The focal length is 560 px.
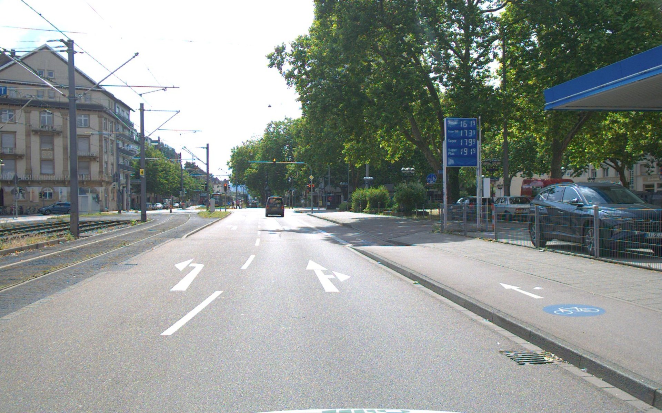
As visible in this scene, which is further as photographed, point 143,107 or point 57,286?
point 143,107

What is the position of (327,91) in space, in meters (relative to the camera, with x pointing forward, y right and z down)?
(37.11, -0.64, -7.13)

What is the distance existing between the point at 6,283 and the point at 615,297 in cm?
1005

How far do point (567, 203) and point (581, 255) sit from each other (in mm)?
2094

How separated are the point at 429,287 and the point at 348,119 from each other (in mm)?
30202

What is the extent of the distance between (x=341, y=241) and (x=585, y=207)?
968cm

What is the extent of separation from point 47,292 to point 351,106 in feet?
97.1

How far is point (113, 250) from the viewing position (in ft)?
53.7

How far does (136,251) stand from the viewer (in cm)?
1594

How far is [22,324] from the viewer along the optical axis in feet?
22.0

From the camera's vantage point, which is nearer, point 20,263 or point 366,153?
point 20,263

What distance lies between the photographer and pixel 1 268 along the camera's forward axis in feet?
40.3

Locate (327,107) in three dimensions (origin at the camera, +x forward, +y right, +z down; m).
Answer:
(35.78, -0.58, -5.86)

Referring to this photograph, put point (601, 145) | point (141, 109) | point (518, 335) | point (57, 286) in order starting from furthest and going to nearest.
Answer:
point (601, 145) → point (141, 109) → point (57, 286) → point (518, 335)

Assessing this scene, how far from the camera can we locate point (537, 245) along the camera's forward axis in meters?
14.1

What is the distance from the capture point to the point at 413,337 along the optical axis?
21.0 ft

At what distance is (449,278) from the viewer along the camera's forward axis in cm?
1015

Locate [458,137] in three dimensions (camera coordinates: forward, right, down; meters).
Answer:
(22.18, 4.85, -2.52)

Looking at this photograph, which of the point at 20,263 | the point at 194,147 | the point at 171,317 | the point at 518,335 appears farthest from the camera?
the point at 194,147

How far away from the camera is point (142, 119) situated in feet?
121

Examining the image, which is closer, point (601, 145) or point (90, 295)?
point (90, 295)

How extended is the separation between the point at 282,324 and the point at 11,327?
3.17 m

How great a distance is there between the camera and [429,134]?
144 feet
